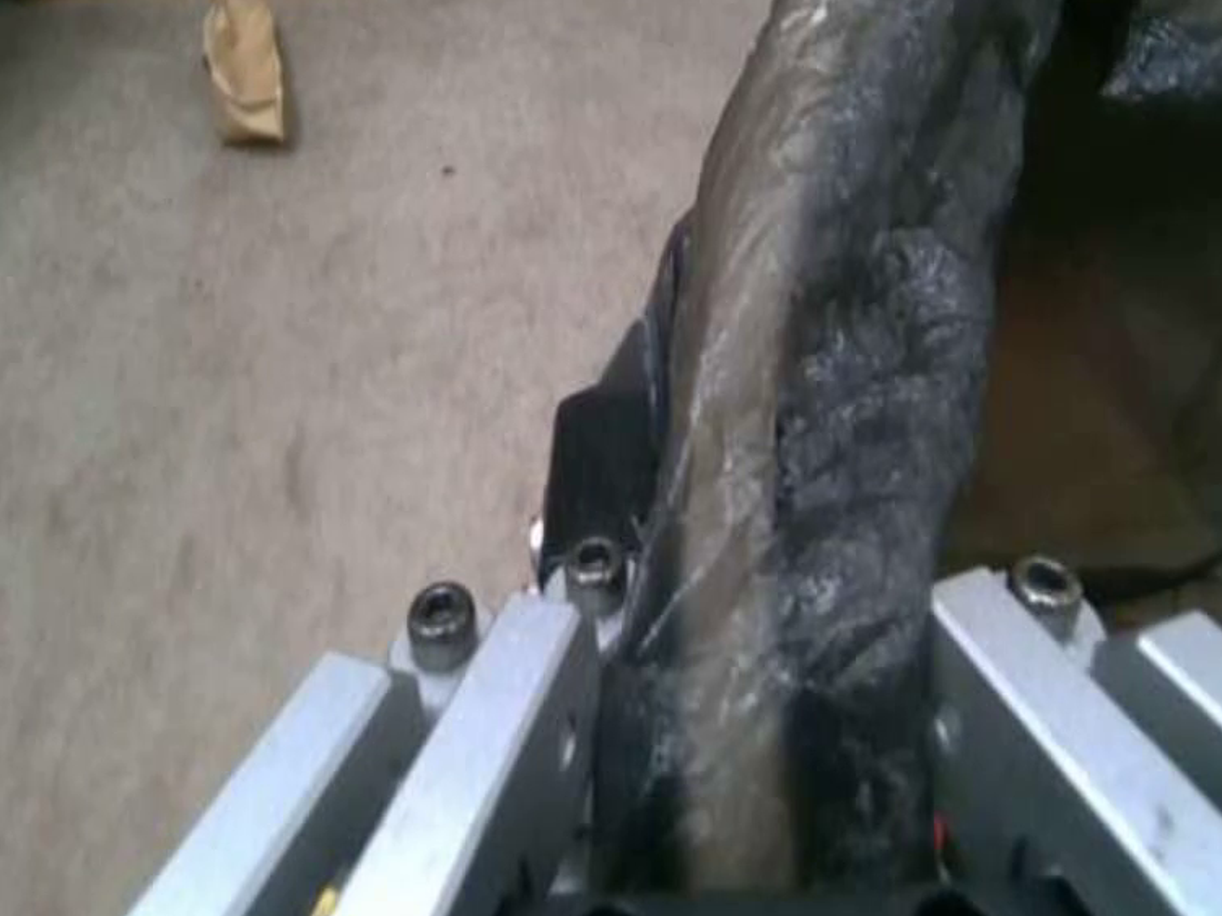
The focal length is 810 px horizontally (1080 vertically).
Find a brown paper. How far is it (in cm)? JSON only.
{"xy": [238, 21], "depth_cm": 98.0}
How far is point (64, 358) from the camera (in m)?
0.727
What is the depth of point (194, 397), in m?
0.716
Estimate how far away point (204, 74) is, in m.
0.998
